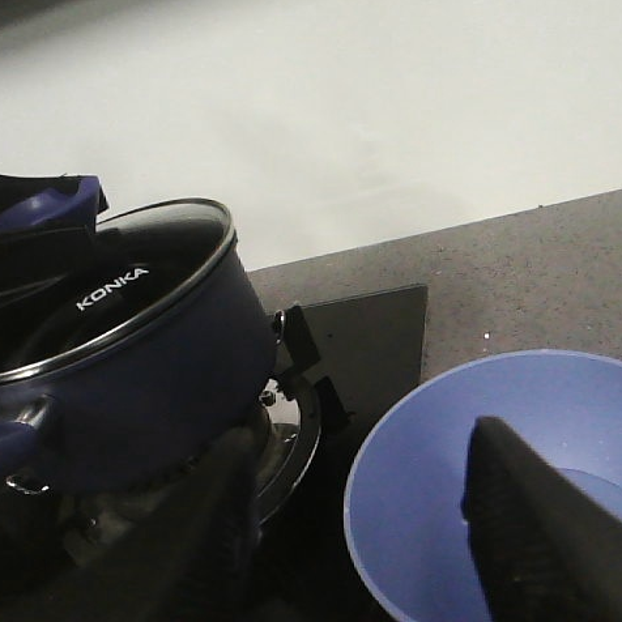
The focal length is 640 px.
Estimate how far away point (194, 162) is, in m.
0.60
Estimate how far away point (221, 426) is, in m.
0.34
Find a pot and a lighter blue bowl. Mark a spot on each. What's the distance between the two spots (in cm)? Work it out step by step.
Pot: pixel (120, 363), depth: about 29.9 cm
Lighter blue bowl: pixel (609, 422), depth: about 30.3 cm
Offset in the image plane: about 23.0 cm
Depth offset = 30.3 - 29.9 = 0.4 cm
Distance = sqrt(offset in the image plane^2 + depth offset^2) = sqrt(23.0^2 + 0.4^2) = 23.0 cm
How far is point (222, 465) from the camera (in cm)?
9.6
